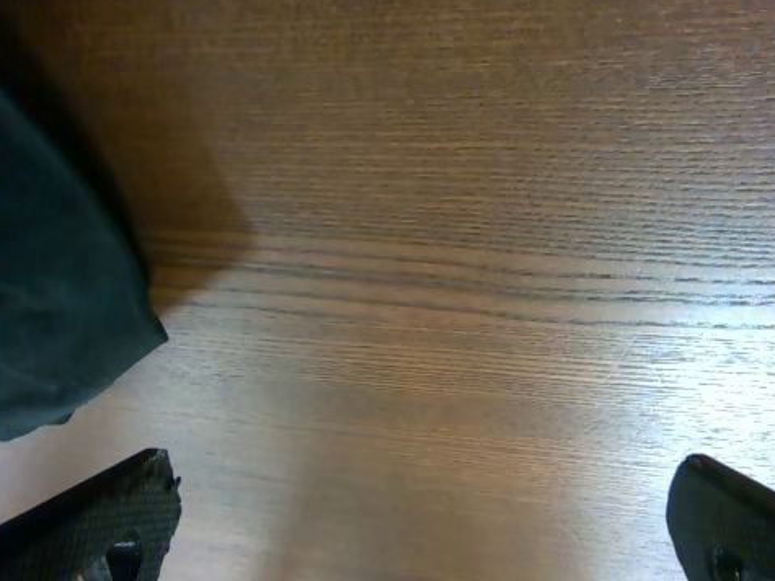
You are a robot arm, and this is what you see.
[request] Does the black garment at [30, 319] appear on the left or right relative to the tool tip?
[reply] Left
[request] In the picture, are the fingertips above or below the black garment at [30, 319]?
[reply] Below
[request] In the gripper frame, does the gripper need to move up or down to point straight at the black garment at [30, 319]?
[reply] Down
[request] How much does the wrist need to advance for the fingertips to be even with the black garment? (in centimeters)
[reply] 11.2 cm
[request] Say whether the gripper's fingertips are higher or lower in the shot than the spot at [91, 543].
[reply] Higher
